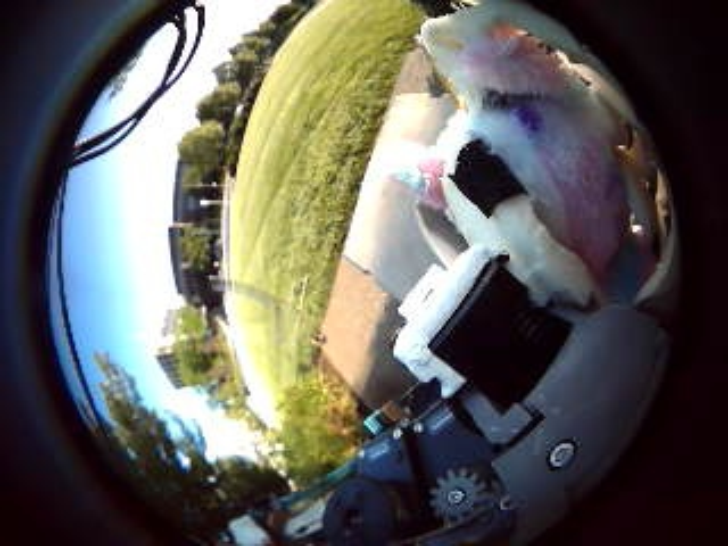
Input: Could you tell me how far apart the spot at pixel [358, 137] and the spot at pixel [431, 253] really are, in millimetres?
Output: Approximately 1312 millimetres.
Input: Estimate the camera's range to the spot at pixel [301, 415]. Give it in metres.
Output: Approximately 1.428 metres.
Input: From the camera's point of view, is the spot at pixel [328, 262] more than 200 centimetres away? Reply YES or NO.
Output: NO.
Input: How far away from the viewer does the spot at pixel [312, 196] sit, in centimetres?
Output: Approximately 175.1 centimetres.
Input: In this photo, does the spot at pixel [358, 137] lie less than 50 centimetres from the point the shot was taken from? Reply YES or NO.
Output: NO.
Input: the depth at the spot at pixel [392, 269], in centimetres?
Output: Approximately 49.6 centimetres.
